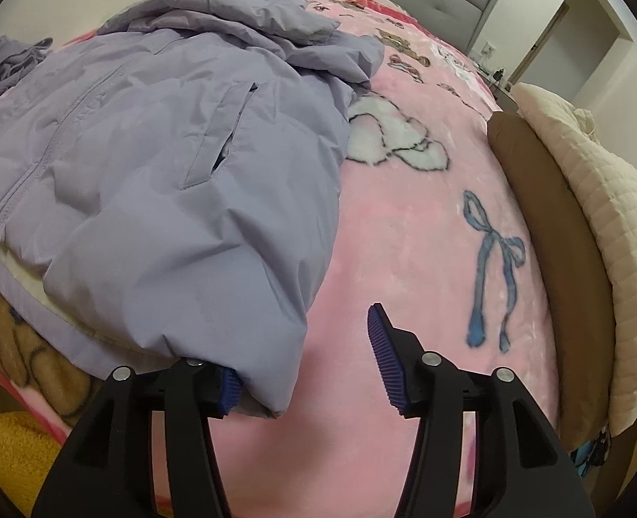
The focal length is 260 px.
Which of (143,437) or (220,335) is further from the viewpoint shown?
(220,335)

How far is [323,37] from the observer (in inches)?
11.10

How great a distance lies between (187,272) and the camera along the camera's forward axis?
10.0cm

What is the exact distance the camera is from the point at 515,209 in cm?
32.0

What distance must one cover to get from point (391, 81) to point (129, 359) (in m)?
0.517

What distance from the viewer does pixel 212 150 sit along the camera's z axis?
0.142 m

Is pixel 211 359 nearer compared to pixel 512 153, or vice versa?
pixel 211 359

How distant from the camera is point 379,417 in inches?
6.01

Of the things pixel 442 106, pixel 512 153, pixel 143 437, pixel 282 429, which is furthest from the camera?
pixel 442 106

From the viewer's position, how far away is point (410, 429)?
15.3cm

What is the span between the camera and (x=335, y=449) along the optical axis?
13.5cm

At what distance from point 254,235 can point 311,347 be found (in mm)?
85

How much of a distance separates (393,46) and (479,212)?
566 millimetres

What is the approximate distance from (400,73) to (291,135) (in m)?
0.426

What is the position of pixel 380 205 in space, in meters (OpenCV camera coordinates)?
(0.058, -0.049, 0.238)

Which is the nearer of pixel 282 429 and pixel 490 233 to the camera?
pixel 282 429

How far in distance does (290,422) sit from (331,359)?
4.9cm

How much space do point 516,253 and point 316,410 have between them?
301mm

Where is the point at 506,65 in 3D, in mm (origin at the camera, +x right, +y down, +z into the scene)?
(1390, -1391, 1170)

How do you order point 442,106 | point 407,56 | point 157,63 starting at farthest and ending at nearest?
point 407,56, point 442,106, point 157,63

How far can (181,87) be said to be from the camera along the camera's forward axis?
0.576ft

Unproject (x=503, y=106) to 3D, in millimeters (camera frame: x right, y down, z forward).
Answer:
(1222, -980, 1205)

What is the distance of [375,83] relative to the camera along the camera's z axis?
35.8 centimetres
